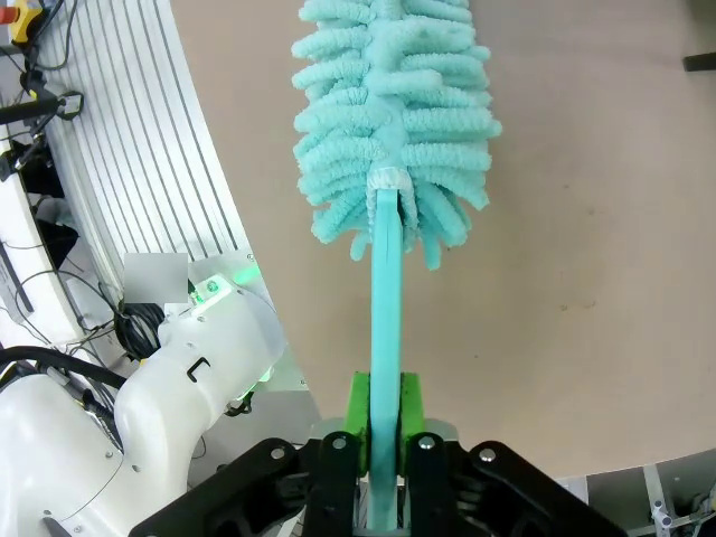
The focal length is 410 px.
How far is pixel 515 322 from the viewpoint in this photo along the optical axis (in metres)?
0.308

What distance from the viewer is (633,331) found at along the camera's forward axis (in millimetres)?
267

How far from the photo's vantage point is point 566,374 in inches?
12.05

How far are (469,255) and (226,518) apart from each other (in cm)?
26.3

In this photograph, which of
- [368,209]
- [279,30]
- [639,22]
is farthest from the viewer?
[279,30]

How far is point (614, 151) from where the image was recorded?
226mm

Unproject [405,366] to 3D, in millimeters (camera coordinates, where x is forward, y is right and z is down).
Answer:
(369, 52, 79)

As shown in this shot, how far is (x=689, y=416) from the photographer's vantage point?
27.0cm

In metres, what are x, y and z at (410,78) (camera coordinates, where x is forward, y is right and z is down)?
(0.113, 0.019, -0.061)

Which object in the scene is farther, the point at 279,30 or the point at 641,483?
the point at 641,483

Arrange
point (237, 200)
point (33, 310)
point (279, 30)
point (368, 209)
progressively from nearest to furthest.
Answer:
point (368, 209) → point (279, 30) → point (237, 200) → point (33, 310)

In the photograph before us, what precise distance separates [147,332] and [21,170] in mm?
349

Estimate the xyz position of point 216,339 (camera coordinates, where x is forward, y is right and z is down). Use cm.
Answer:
(45.5, -15.4, 6.8)

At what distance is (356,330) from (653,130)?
0.981 ft

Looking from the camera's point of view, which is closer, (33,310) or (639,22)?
(639,22)

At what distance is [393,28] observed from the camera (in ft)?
0.377

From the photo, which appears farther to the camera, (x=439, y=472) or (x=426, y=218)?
(x=426, y=218)

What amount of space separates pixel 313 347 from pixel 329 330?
0.030m

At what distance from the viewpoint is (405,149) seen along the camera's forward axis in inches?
4.59

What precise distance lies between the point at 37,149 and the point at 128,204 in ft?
0.718

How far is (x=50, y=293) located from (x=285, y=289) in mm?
444

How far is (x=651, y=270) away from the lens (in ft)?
0.800

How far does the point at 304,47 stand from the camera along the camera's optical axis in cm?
12.5
